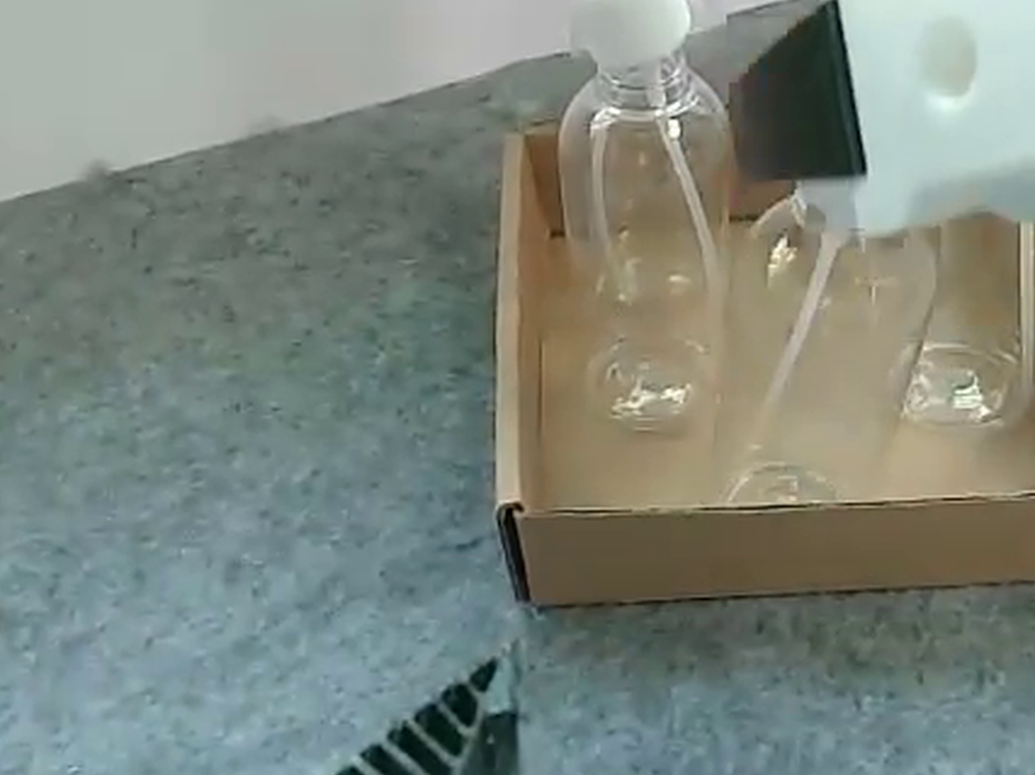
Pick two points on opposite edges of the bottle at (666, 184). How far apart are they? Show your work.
True span ≈ 4.2 cm
Edge pixels: (562, 184), (727, 184)
Span in the image = 727 - 562 = 165 px
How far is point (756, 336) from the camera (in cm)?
32.9
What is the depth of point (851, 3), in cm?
14.8
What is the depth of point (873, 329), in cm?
32.5
